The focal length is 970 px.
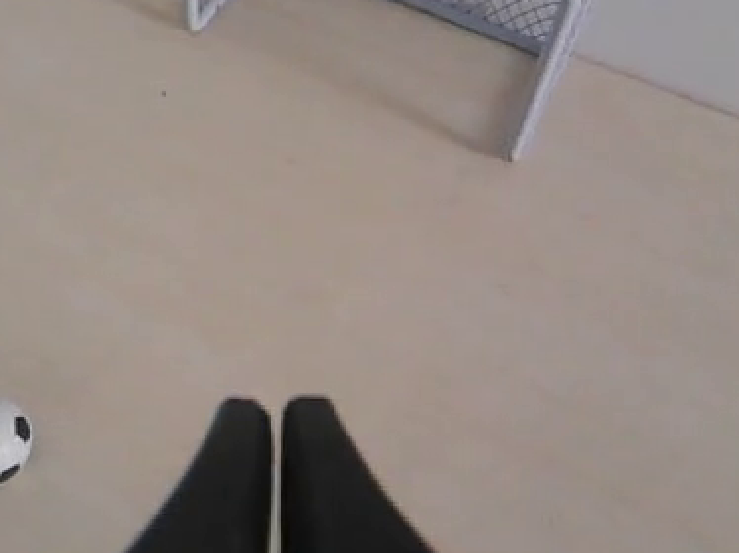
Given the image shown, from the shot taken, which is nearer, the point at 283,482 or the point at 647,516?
the point at 283,482

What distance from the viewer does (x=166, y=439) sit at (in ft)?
1.358

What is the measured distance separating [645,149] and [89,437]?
32.4 cm

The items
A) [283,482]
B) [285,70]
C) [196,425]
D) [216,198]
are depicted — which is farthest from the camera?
[285,70]

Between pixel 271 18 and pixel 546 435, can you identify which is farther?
pixel 271 18

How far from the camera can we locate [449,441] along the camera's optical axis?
43.0 cm

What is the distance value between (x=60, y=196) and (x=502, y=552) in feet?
0.864

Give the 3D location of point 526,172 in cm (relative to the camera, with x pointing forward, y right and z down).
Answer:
(51.7, 8.2, -5.5)

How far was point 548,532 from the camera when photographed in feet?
1.360

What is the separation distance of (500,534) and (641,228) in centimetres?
18.0

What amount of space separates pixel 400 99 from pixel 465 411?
0.186 m

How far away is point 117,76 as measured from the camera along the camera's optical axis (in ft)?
1.712

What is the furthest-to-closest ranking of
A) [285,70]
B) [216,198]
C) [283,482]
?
[285,70] → [216,198] → [283,482]

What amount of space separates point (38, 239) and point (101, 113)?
8.5cm

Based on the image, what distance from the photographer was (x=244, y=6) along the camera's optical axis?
563mm

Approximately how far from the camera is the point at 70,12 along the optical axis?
54.4cm

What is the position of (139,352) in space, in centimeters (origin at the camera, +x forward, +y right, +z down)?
(43.4, -10.3, 3.4)

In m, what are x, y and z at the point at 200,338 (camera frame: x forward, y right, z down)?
(0.441, -0.077, 0.028)

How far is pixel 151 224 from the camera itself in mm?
472

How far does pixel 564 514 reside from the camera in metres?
0.419

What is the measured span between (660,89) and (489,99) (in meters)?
0.099

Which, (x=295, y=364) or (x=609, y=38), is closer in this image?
(x=295, y=364)

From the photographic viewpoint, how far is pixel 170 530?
8.5cm
